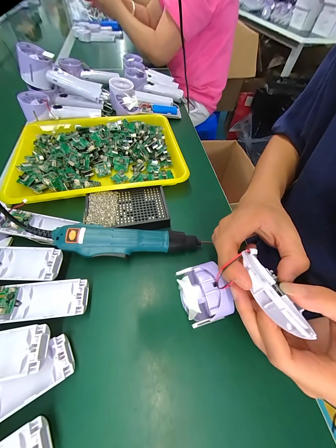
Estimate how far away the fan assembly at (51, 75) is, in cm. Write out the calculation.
Opposite edges: (17, 57), (101, 99)
Physical size: about 22.9 cm
Size in the image = sqrt((101 - 17)^2 + (99 - 57)^2) = 94 px
Focal length: about 180 px
Depth = focal length * physical size / size in the image = 180 * 22.9 / 94 = 43.9 cm
